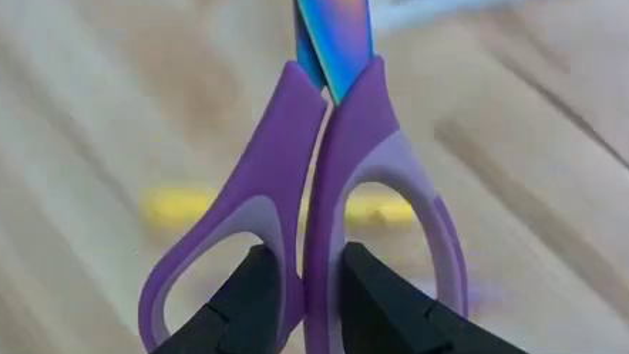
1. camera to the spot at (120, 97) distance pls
That's 0.256 m.
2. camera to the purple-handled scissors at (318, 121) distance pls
That's 0.104 m.
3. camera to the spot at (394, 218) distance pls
That's 0.221 m.
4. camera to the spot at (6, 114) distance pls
That's 0.271 m.
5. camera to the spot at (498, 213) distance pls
That's 0.213 m.
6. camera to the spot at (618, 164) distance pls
That's 0.206 m.
